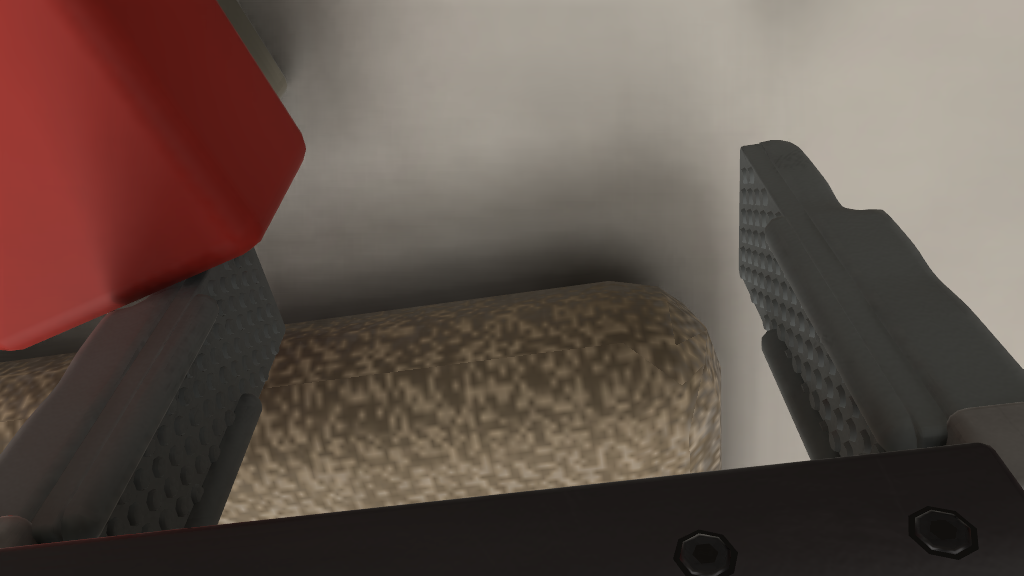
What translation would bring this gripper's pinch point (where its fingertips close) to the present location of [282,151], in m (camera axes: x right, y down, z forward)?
(-0.038, -0.016, -0.014)

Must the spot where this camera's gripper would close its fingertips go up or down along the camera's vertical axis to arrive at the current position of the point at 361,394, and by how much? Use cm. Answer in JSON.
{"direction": "down", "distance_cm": 3.3}

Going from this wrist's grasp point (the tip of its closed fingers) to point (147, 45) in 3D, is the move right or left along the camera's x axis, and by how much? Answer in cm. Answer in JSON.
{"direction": "left", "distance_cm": 4.9}

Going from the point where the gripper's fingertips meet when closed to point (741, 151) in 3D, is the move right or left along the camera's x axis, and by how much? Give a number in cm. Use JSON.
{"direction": "right", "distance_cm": 4.5}

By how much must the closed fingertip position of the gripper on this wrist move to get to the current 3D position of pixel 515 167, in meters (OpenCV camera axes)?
(0.004, -0.021, 0.035)

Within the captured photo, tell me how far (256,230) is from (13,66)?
3.9cm

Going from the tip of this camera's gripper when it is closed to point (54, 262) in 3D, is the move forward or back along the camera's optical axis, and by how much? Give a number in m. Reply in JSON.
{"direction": "back", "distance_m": 0.032}

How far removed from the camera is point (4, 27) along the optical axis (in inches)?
4.01

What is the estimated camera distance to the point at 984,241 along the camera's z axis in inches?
7.94

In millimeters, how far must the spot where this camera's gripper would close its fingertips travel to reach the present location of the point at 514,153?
41

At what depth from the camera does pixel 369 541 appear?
6.6 centimetres

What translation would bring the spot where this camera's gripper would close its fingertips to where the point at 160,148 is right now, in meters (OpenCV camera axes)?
(-0.048, -0.011, -0.042)

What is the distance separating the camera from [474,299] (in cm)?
19.4

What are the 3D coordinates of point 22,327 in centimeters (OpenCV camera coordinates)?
(-8.2, 0.7, 12.9)

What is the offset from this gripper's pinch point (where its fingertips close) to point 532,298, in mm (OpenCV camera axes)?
(8, 11, 35)

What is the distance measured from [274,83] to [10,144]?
0.06 m

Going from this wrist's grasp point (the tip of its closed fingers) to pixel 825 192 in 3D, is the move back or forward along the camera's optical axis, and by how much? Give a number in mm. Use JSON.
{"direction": "back", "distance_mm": 30}

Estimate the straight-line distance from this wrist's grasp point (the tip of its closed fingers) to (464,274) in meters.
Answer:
0.05

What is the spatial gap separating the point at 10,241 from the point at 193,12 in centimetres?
4.6

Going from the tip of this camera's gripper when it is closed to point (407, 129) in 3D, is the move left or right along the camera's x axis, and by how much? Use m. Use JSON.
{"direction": "left", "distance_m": 0.022}
